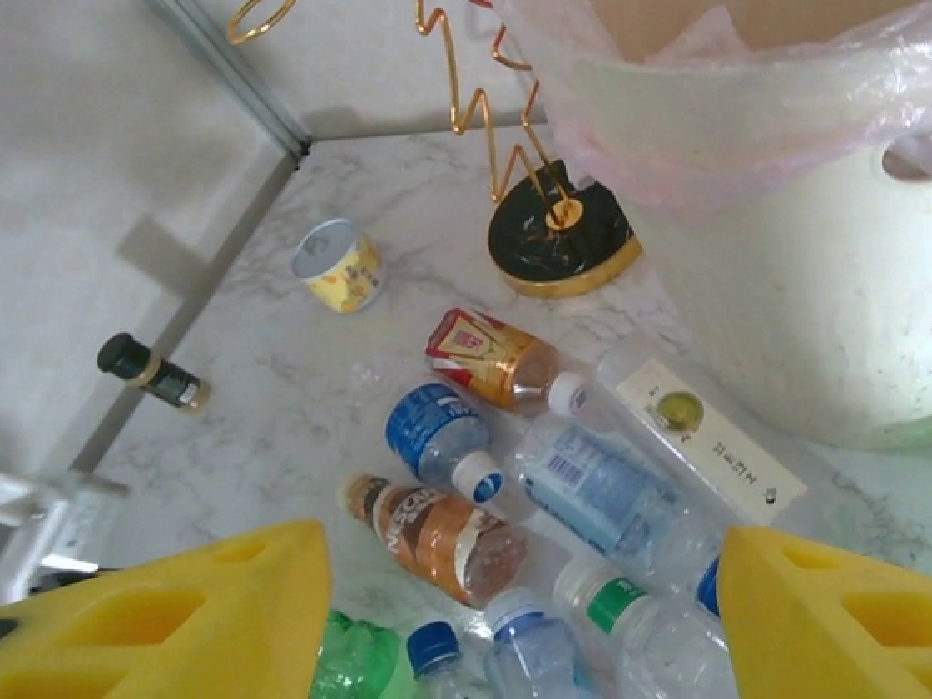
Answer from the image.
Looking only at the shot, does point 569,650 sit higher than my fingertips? No.
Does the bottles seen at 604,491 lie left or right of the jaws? Right.
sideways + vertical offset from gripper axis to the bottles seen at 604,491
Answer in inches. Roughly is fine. Right by 2 inches and down by 7 inches.
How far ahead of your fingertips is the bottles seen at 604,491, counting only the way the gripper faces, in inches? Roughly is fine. About 9 inches.
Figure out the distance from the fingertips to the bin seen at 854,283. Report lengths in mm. About 204 millimetres.
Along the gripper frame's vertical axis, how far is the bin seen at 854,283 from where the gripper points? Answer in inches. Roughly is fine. Down by 1 inch.
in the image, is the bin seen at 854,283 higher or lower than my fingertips In the image, the bin seen at 854,283 appears higher than the fingertips.
